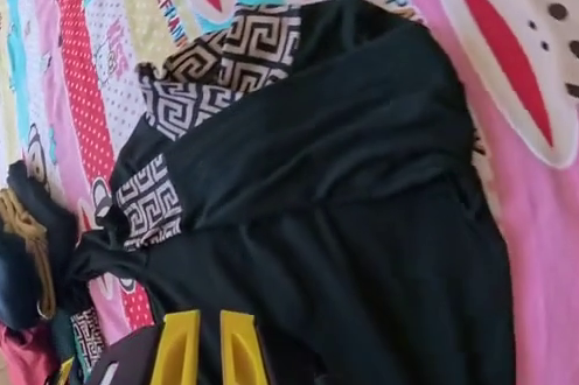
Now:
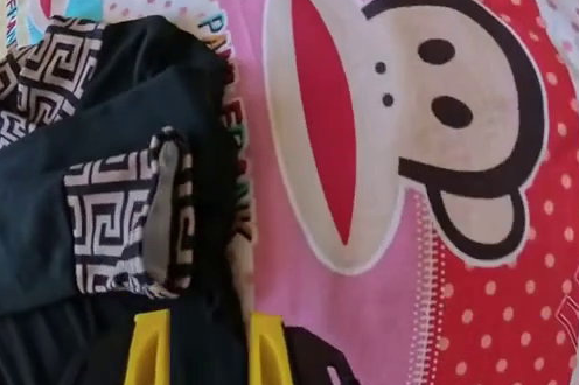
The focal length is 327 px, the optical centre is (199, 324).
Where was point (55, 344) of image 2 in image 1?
[295, 292]
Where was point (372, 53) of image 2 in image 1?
[523, 15]
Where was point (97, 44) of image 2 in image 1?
[296, 21]
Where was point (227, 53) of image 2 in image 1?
[419, 20]
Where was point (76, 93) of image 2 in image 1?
[284, 62]
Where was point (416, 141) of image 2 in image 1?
[570, 72]
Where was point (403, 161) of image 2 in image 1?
[568, 86]
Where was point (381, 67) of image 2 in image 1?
[532, 24]
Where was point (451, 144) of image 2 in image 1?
out of view
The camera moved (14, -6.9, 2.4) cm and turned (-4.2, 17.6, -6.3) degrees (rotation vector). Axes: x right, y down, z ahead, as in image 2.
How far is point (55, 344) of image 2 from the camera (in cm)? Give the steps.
In image 1: (295, 292)
Lens distortion: too large to triangulate
Depth ≈ 30.0 cm
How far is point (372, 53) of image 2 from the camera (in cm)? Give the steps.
In image 1: (523, 15)
Lens distortion: too large to triangulate
Depth ≈ 12.8 cm
